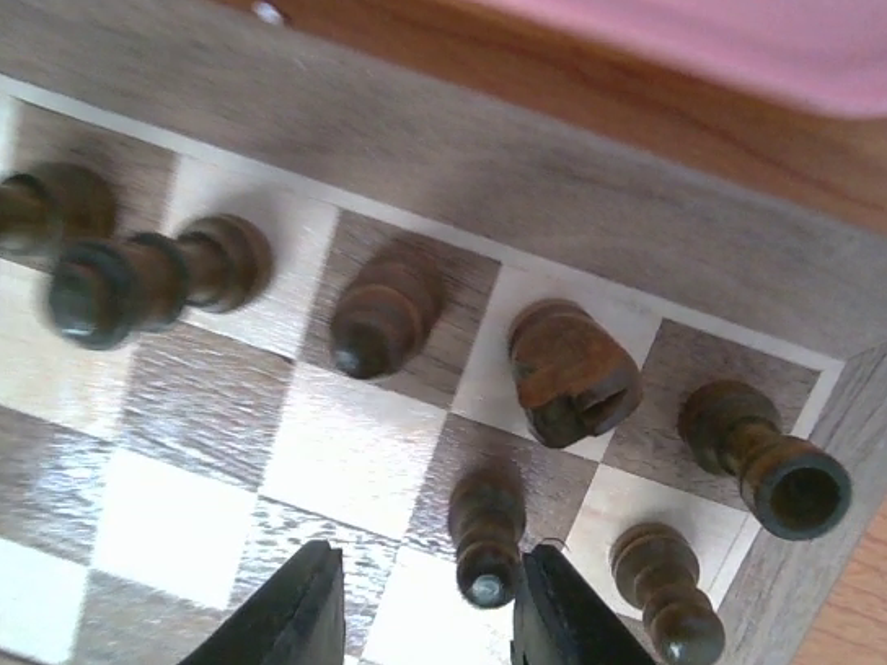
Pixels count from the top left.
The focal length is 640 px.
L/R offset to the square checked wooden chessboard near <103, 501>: Left: 2.7 in.
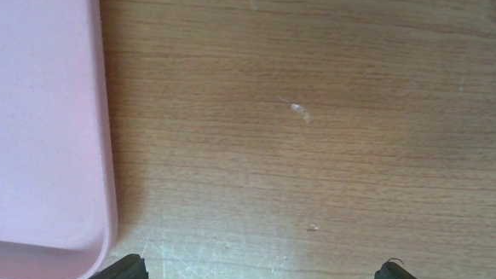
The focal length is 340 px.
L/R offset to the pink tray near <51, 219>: Left: 3.6 in.
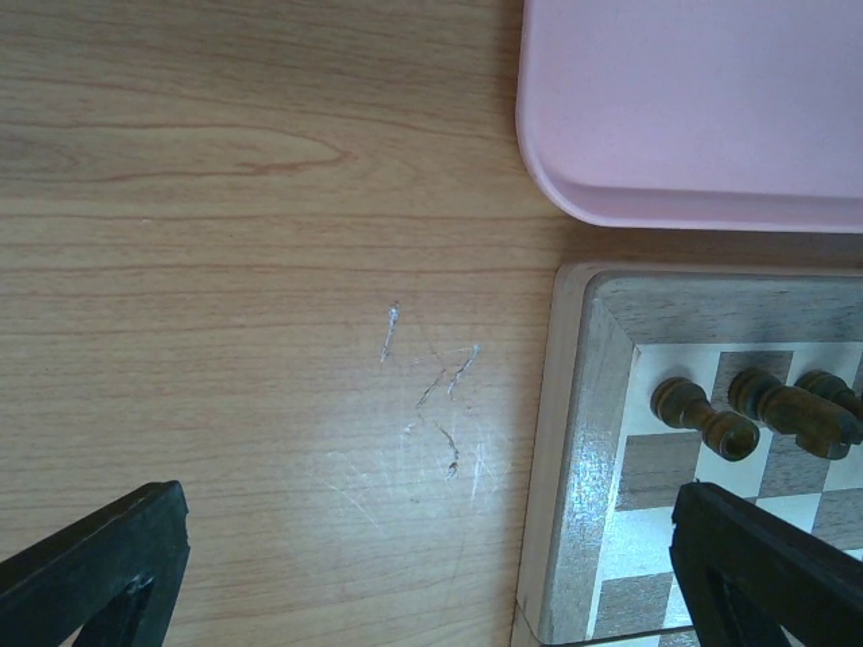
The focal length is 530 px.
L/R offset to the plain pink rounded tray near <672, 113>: Right: 3.2 in.
